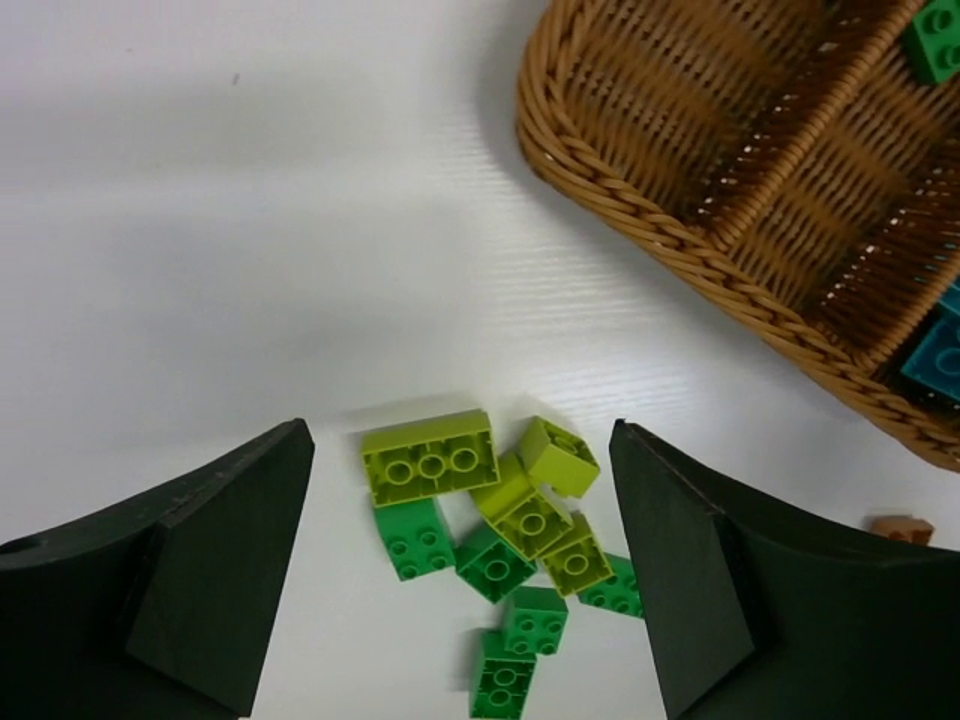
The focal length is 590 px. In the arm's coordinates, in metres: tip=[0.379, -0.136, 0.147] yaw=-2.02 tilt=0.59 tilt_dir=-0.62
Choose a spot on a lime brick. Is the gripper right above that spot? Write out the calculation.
Lime brick: at (528, 518)
Going straight down, the gripper lands at: (436, 318)
Error right in the picture ~ 0.045 m
Error up in the picture ~ -0.108 m
Picture right, in the arm's axes = (cos(yaw), sin(yaw)) = (cos(-2.02), sin(-2.02)) = (-0.434, -0.901)
Picture up, in the arm's axes = (-sin(yaw), cos(yaw)) = (0.901, -0.434)
Move = error right * picture right + error up * picture up = 0.045 * (-0.434, -0.901) + (-0.108) * (0.901, -0.434) = (-0.117, 0.006) m
Target = tip + move = (0.379, -0.136) + (-0.117, 0.006) = (0.262, -0.130) m
Distance to move = sqrt((-0.117)**2 + 0.006**2) = 0.117 m
Lined up (within 0.02 m)? 0.117 >= 0.02, so no
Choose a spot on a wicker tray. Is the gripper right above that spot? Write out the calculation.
Wicker tray: at (761, 141)
Going straight down, the gripper lands at: (436, 318)
Error right in the picture ~ 0.136 m
Error up in the picture ~ 0.077 m
Picture right, in the arm's axes = (cos(yaw), sin(yaw)) = (cos(-2.02), sin(-2.02)) = (-0.434, -0.901)
Picture up, in the arm's axes = (-sin(yaw), cos(yaw)) = (0.901, -0.434)
Move = error right * picture right + error up * picture up = 0.136 * (-0.434, -0.901) + 0.077 * (0.901, -0.434) = (0.010, -0.156) m
Target = tip + move = (0.379, -0.136) + (0.010, -0.156) = (0.389, -0.292) m
Distance to move = sqrt(0.010**2 + (-0.156)**2) = 0.156 m
Lined up (within 0.02 m)? 0.156 >= 0.02, so no
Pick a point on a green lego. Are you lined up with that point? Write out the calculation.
Green lego: at (435, 456)
Going straight down, the gripper lands at: (436, 318)
Error right in the picture ~ -0.004 m
Error up in the picture ~ -0.064 m
Picture right, in the arm's axes = (cos(yaw), sin(yaw)) = (cos(-2.02), sin(-2.02)) = (-0.434, -0.901)
Picture up, in the arm's axes = (-sin(yaw), cos(yaw)) = (0.901, -0.434)
Move = error right * picture right + error up * picture up = -0.004 * (-0.434, -0.901) + (-0.064) * (0.901, -0.434) = (-0.056, 0.031) m
Target = tip + move = (0.379, -0.136) + (-0.056, 0.031) = (0.323, -0.105) m
Distance to move = sqrt((-0.056)**2 + 0.031**2) = 0.064 m
Lined up (within 0.02 m)? 0.064 >= 0.02, so no
